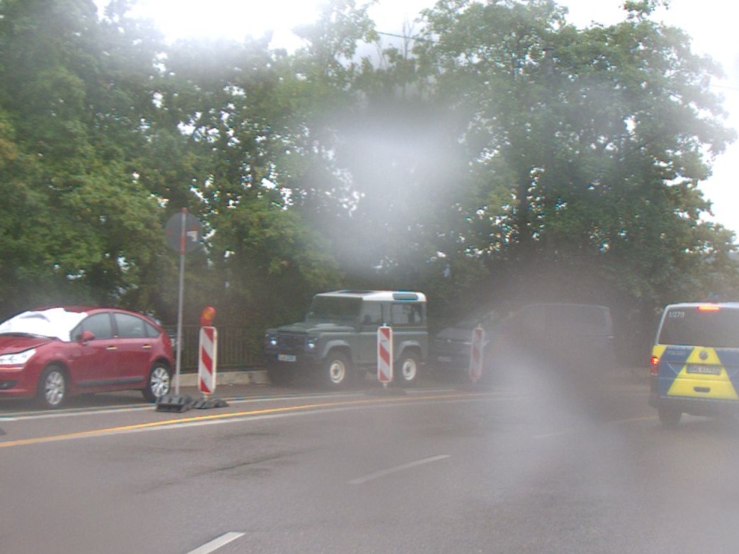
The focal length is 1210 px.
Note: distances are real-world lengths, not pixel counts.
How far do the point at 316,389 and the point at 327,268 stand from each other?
3648mm

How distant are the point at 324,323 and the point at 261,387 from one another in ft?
6.34

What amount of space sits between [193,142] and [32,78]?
6.67 m

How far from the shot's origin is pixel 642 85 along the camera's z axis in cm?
3366

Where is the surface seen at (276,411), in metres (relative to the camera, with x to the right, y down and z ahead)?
(-1.49, 2.05, 19.23)

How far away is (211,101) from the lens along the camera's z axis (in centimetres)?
2791

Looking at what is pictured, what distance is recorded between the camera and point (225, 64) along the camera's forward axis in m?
29.3

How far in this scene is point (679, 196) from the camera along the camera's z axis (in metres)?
41.5

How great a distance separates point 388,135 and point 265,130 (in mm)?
3244

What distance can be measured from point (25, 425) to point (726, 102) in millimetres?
24886

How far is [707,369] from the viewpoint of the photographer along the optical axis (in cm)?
1867

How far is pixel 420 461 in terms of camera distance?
13641 millimetres

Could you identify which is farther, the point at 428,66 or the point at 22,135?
the point at 428,66

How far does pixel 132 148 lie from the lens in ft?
89.1

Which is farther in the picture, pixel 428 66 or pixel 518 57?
pixel 428 66

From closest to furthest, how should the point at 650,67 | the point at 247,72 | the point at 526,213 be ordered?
the point at 247,72, the point at 650,67, the point at 526,213

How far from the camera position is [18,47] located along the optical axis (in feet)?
83.2

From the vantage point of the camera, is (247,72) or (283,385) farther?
(247,72)

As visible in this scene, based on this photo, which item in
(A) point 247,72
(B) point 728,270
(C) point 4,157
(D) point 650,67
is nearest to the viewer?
(C) point 4,157

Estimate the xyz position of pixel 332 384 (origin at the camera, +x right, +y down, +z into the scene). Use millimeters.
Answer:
(-753, 2089, 24445)

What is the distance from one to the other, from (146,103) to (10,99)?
15.9 feet

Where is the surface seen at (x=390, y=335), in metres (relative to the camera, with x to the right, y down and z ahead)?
(0.40, 1.10, 23.93)

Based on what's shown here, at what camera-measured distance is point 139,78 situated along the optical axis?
27.7m
